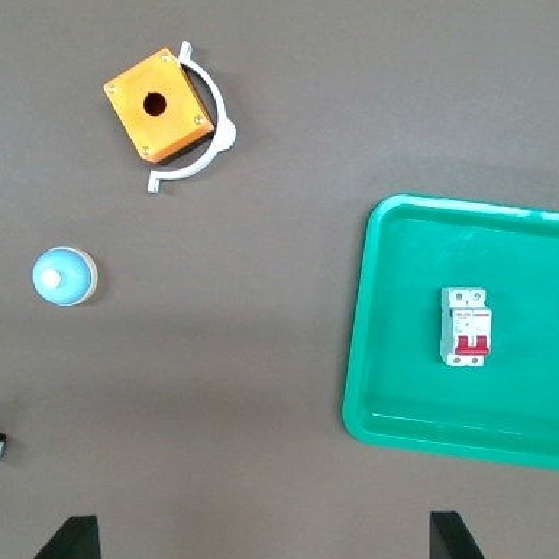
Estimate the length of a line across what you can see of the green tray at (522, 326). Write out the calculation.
Real span ≈ 26.1 cm
Opposite edges: (505, 462), (538, 210)
Span in pixels = √((538 − 505)² + (462 − 210)²) = 254 px
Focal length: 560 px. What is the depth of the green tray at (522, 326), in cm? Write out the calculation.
Distance = focal length × real span ÷ span in pixels = 560 × 26.1 ÷ 254 = 57.5 cm
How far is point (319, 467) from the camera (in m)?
0.632
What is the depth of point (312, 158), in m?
0.580
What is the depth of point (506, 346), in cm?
59.7
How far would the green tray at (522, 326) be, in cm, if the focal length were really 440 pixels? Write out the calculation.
Distance = focal length × real span ÷ span in pixels = 440 × 26.1 ÷ 254 = 45.2 cm
